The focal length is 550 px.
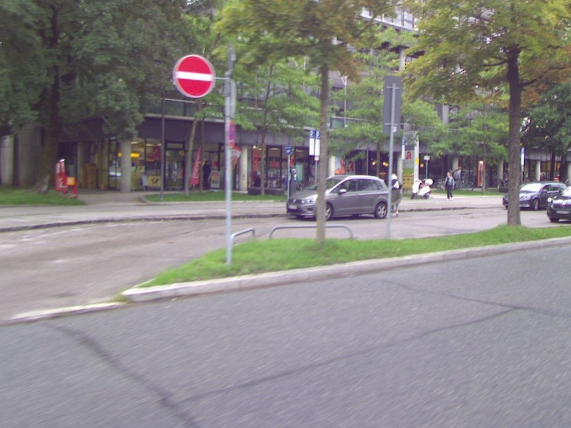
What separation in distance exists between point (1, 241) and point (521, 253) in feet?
36.3

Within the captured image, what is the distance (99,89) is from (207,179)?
1896cm

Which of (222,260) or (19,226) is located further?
(19,226)

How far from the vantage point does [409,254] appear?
10275mm

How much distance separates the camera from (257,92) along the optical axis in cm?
3090

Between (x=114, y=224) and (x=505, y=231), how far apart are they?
11.0m

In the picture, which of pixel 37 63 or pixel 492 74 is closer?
pixel 492 74

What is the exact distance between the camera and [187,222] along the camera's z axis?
58.1 feet

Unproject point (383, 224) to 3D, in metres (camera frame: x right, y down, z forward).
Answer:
(3.34, 0.33, 18.68)

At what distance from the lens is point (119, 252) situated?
1126 cm

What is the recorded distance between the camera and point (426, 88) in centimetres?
1322

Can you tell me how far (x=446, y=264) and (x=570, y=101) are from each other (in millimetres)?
36613

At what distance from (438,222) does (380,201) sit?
2421 millimetres

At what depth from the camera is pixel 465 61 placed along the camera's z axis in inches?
538

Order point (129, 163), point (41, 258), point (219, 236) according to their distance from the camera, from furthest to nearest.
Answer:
1. point (129, 163)
2. point (219, 236)
3. point (41, 258)

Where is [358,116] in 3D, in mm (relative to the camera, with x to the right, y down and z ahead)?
(4071, -5199, 30376)

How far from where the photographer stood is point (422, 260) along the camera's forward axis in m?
10.3

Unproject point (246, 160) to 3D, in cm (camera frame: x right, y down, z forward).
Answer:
(-249, -338, 3685)

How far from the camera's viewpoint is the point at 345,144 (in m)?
33.7

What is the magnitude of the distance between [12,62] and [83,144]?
70.8 ft

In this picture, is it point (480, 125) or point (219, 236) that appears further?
point (480, 125)

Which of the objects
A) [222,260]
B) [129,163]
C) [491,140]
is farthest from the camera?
[491,140]

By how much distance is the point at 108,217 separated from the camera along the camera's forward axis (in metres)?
17.5
